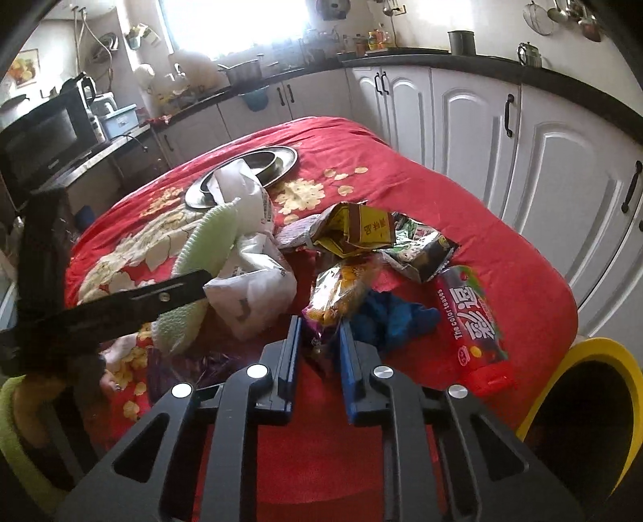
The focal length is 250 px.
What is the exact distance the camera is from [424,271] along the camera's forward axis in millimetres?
163

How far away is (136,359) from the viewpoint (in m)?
0.170

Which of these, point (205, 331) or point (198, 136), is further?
point (198, 136)

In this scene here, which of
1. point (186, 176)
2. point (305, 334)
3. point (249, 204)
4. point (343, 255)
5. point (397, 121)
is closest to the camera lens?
point (305, 334)

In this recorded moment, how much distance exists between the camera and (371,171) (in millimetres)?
286

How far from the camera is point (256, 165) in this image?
15.64 inches

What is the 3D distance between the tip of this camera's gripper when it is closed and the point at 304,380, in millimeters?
40

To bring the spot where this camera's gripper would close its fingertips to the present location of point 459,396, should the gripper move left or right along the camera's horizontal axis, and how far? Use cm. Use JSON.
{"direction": "right", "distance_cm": 4.5}

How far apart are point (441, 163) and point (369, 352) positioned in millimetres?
1006

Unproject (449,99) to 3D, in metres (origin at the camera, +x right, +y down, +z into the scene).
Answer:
(0.449, -0.567, 0.620)

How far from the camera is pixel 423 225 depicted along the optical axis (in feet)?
0.623

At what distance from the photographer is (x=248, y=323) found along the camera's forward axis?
0.150m

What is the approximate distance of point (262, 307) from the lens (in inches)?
5.79

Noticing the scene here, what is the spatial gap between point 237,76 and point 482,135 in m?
1.390

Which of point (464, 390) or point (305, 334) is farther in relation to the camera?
point (305, 334)

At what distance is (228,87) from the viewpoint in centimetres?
127.8

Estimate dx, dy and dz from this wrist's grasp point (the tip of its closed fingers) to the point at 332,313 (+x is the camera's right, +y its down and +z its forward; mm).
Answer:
(5, -13, -12)

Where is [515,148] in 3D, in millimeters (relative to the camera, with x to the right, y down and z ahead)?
(544, -321, 464)

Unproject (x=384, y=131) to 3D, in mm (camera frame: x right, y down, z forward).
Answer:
(362, -735, 1195)

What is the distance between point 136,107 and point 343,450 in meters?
1.758

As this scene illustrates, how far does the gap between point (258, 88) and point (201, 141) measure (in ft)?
1.572

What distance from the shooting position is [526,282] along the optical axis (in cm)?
14.7

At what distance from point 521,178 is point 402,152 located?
737 millimetres

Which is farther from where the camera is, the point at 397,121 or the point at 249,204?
the point at 397,121

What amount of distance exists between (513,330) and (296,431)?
0.515ft

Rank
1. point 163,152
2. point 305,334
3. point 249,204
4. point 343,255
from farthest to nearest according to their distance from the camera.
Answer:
point 163,152
point 249,204
point 343,255
point 305,334

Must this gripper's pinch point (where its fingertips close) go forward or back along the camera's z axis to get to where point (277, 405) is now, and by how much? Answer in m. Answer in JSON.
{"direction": "back", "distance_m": 0.062}
